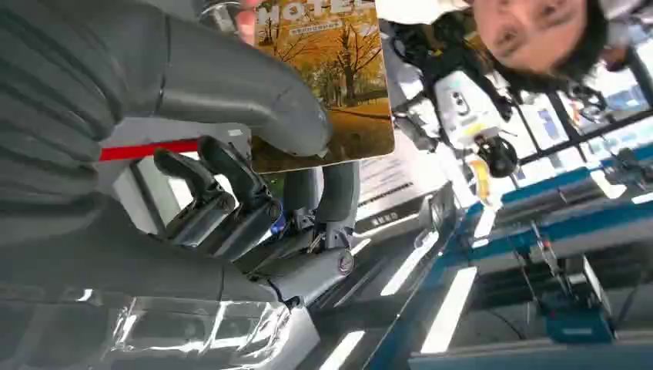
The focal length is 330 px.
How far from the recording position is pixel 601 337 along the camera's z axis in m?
1.140

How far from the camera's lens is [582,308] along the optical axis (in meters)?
1.195

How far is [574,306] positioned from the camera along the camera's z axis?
1.216 metres

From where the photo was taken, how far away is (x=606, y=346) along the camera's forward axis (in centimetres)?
112.7

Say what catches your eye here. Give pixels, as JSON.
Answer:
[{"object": "card", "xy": [326, 85]}]

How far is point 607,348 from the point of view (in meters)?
1.122

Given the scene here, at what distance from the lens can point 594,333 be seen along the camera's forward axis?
1147mm
